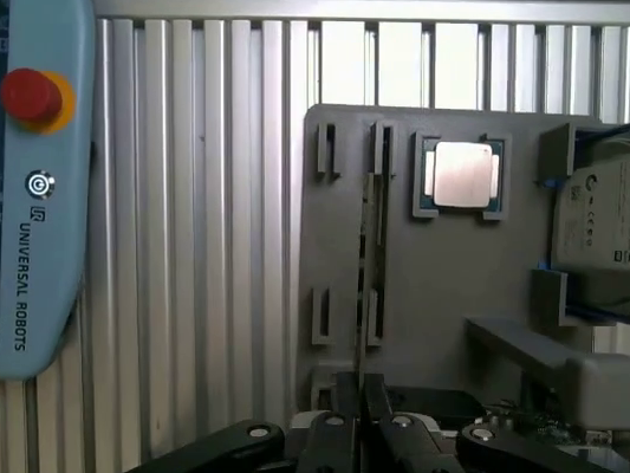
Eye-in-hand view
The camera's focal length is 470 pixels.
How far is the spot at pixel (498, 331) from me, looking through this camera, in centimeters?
28.2 cm.
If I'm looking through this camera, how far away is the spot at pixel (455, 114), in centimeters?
The depth is 32.2 cm.
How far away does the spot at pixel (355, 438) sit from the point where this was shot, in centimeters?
The spot at pixel (355, 438) sits about 10.0 cm away.
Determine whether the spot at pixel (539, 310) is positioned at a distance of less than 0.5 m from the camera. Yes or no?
Yes
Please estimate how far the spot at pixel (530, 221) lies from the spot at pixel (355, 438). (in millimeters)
They're about 269 mm apart.
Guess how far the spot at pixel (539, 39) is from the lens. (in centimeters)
It's about 33.5 cm away.
